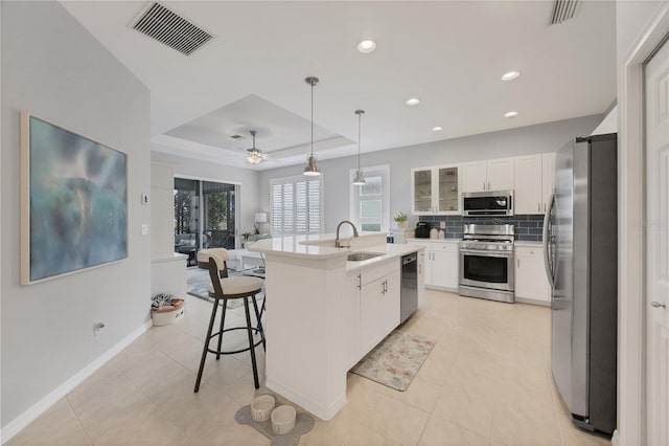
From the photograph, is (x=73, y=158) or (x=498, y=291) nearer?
(x=73, y=158)

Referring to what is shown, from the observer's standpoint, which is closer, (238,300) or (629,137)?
(629,137)

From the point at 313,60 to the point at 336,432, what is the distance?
9.72ft

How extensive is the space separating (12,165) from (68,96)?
733mm

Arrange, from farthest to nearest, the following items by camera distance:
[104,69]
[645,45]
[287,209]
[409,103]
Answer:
[287,209] → [409,103] → [104,69] → [645,45]

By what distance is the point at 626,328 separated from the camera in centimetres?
132

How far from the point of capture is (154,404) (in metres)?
1.81

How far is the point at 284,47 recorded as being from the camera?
2299 mm

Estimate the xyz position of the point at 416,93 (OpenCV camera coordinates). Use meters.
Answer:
(1.00, -1.58, 3.19)

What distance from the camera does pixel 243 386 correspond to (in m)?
2.01

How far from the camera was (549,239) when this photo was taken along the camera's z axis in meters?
2.10

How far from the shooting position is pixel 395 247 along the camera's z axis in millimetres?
3293

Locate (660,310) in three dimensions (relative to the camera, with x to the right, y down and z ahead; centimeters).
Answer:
(145, 39, 117)

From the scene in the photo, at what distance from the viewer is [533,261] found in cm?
385

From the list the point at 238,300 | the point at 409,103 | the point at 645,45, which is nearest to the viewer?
the point at 645,45

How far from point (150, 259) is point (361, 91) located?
3.21m

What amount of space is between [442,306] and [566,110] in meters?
3.26

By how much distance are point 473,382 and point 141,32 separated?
3.89 meters

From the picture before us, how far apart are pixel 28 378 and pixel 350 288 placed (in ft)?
7.10

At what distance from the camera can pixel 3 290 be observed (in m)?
1.51

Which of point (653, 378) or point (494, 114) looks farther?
point (494, 114)

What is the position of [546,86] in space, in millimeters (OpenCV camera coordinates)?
(2438, -1571, 3004)

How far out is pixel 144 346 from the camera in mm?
2650
